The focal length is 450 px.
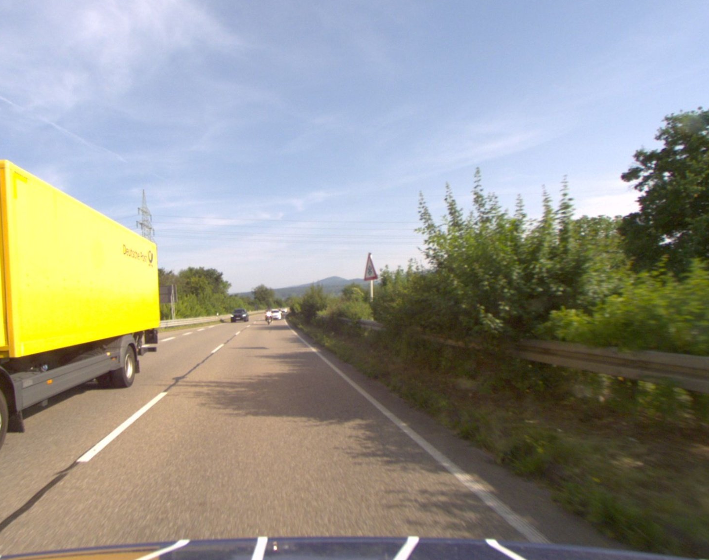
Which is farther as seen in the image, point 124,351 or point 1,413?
point 124,351

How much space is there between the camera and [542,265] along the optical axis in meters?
6.06

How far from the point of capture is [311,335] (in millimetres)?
22514

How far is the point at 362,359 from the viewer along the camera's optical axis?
12.1 meters

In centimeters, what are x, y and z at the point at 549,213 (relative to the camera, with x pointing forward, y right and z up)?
(669, 246, 84)

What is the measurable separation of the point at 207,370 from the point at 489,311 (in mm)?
8170

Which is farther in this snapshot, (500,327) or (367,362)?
(367,362)

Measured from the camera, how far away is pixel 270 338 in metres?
23.5

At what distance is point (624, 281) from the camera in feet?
20.1

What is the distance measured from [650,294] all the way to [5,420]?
7332 mm

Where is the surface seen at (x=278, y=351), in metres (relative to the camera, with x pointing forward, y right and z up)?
(16.23, -2.96, -2.68)

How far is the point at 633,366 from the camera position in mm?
4686

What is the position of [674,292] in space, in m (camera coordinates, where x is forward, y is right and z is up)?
(4.84, 2.85, -0.15)

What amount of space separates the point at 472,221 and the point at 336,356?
6.85 m

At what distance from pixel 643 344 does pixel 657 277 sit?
5.14 feet

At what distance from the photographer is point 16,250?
452 cm

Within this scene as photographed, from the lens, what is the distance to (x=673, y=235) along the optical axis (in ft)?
143

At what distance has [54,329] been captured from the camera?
17.3 feet

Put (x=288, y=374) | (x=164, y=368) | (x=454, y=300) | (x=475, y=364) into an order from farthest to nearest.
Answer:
1. (x=164, y=368)
2. (x=288, y=374)
3. (x=454, y=300)
4. (x=475, y=364)

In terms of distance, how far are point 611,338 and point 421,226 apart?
12.9ft

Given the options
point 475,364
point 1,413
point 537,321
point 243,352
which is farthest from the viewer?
point 243,352

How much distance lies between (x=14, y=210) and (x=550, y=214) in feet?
22.0
